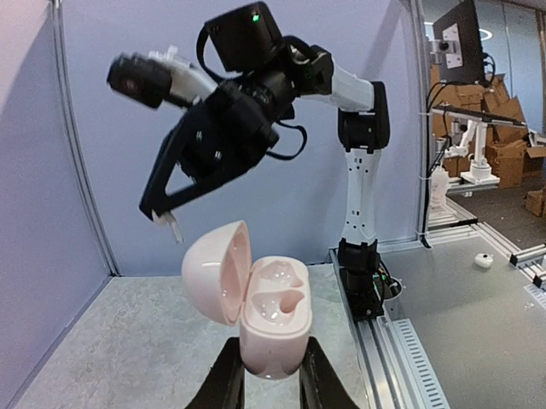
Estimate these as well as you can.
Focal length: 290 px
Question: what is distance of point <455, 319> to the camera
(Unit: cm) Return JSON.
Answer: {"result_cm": 49}

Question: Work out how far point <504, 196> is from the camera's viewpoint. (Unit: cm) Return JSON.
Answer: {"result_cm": 271}

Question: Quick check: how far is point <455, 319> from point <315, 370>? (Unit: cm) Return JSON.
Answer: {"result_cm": 60}

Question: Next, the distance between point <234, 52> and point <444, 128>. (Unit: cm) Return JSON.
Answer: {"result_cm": 80}

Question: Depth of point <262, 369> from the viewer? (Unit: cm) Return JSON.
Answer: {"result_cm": 8}

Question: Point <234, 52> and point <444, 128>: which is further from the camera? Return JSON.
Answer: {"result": "point <444, 128>"}

